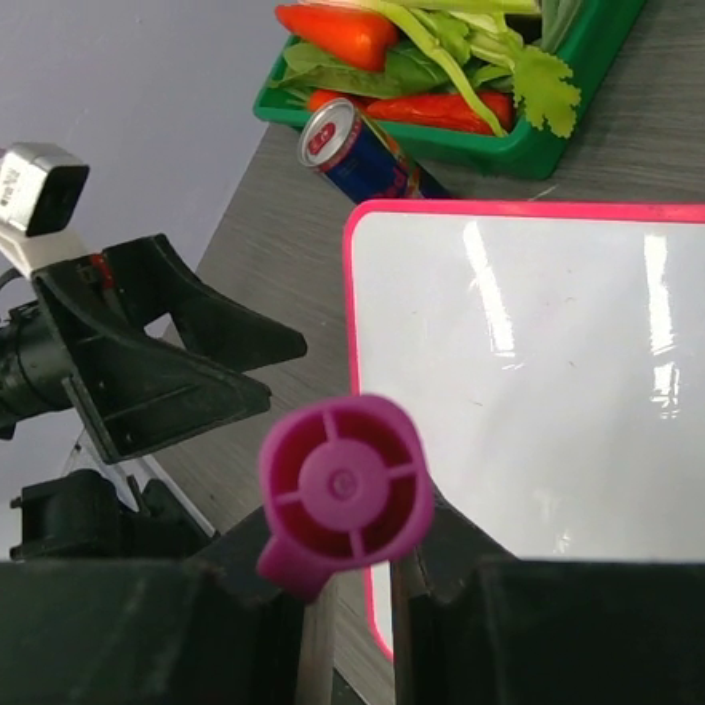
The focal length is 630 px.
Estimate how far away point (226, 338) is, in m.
0.400
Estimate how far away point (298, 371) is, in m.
0.572
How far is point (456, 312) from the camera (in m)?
0.275
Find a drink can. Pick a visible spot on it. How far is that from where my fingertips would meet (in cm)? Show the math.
Where the fingertips would meet: at (364, 458), depth ≈ 14.9 cm
Drink can: at (352, 149), depth ≈ 40.9 cm
Forward = object depth - fingertip depth = 40.9 - 14.9 = 26.0 cm
Right of the fingertips ≈ -1.3 cm
Down from the fingertips ≈ -17.1 cm
Distance = √(forward² + right² + down²) = √(26.0² + (-1.3)² + (-17.1)²) = 31.1 cm
